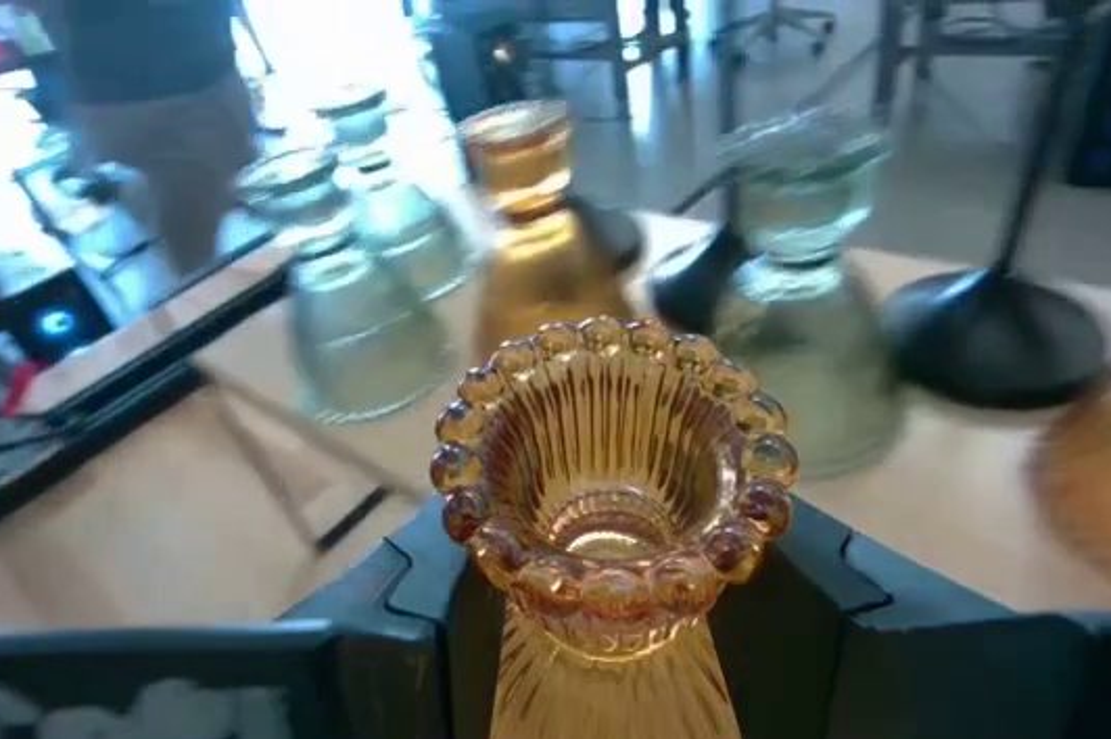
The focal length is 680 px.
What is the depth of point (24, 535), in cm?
47.1
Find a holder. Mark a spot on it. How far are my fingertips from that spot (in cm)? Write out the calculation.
Where the fingertips would meet: pixel (610, 486), depth: about 10.9 cm
Holder: pixel (610, 491), depth: about 9.7 cm
Forward = object depth - fingertip depth = 9.7 - 10.9 = -1.2 cm
Right of the fingertips: about -0.1 cm
Down from the fingertips: about -0.1 cm
Straight-line distance = sqrt(forward^2 + right^2 + down^2) = sqrt((-1.2)^2 + (-0.1)^2 + (-0.1)^2) = 1.2 cm
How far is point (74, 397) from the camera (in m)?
0.565
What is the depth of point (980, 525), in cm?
17.7
